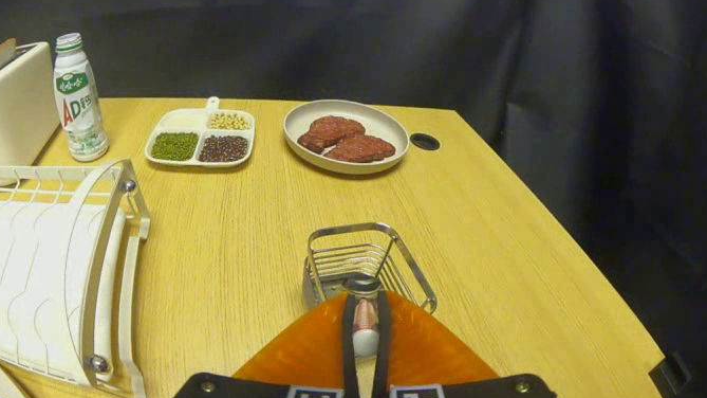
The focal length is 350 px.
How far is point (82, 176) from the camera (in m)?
0.258
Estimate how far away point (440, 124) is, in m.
0.742
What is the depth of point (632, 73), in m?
0.639
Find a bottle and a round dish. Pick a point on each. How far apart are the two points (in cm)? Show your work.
Bottle: pixel (89, 124), depth ≈ 34.9 cm
Round dish: pixel (379, 124), depth ≈ 62.3 cm
Gap across the image ≈ 39.5 cm
Depth gap = 62.3 − 34.9 = 27.4 cm
Straight-line distance = √(gap across the image² + depth gap²) = √(39.5² + 27.4²) = 48.1 cm
